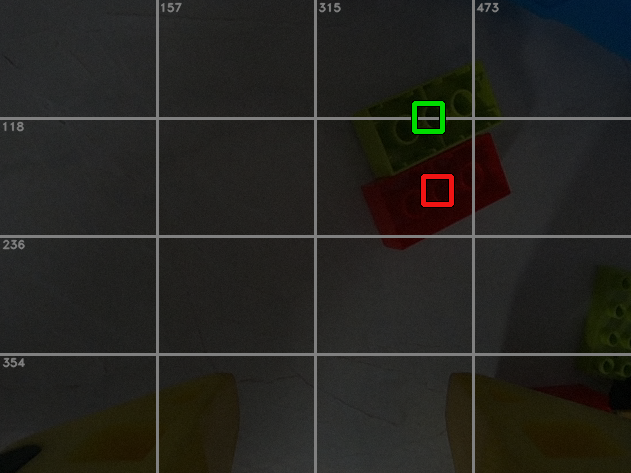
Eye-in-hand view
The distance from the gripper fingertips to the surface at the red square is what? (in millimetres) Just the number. 134
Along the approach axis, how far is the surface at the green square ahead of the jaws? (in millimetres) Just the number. 143
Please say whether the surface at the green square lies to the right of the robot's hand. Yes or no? yes
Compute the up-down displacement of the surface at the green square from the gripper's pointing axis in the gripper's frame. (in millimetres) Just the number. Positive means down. -26
